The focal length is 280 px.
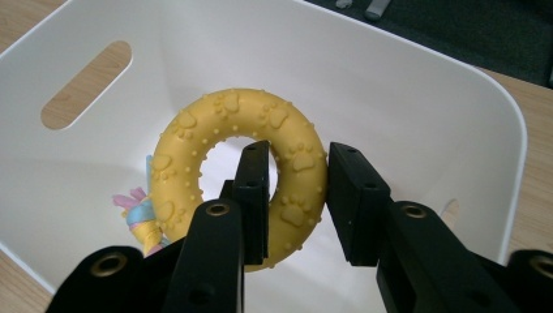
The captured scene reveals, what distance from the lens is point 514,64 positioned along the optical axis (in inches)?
45.46

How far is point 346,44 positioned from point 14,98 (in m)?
0.201

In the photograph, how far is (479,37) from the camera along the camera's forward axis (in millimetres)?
1217

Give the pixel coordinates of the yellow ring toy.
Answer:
[298, 183]

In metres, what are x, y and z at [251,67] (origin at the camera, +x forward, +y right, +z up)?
(0.237, -0.021, 0.074)

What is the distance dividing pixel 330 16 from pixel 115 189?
0.242 metres

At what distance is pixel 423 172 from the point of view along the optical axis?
0.701 feet

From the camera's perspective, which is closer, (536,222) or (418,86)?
(418,86)

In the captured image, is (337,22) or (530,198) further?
(530,198)

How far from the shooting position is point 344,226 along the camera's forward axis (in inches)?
3.33

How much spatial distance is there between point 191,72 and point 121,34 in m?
0.070

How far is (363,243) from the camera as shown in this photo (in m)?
0.079

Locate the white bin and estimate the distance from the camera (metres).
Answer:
(419, 91), 0.171 metres

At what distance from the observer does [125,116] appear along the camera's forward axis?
250mm

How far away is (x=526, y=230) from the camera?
252mm

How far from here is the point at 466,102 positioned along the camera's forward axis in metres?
0.156

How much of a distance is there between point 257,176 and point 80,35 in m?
0.182

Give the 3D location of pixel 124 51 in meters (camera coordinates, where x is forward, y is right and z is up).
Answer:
(0.349, -0.188, 0.130)

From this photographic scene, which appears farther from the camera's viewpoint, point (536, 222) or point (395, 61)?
point (536, 222)
